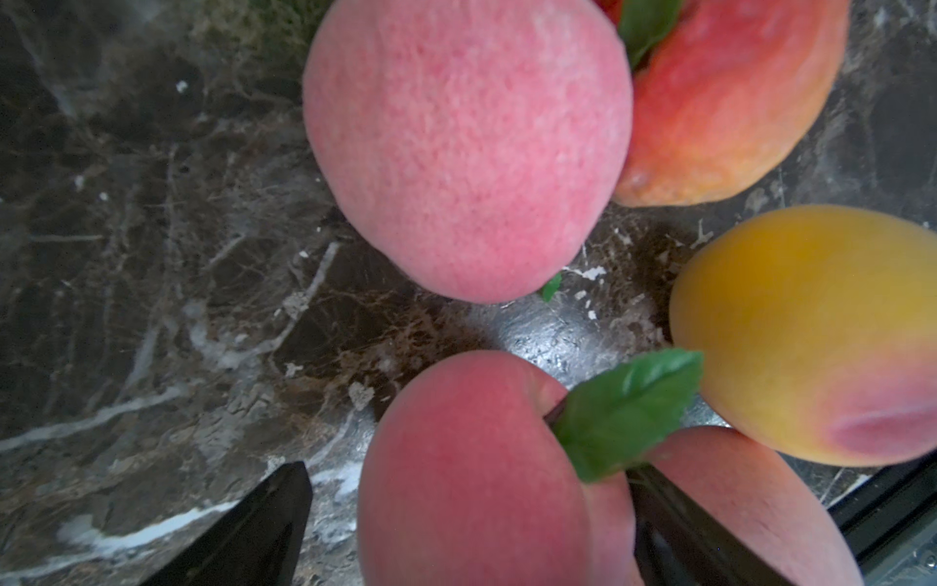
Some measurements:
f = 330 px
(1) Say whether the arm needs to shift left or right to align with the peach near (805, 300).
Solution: right
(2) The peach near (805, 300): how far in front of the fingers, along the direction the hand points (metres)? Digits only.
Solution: 0.021
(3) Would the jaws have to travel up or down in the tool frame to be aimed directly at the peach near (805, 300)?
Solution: up
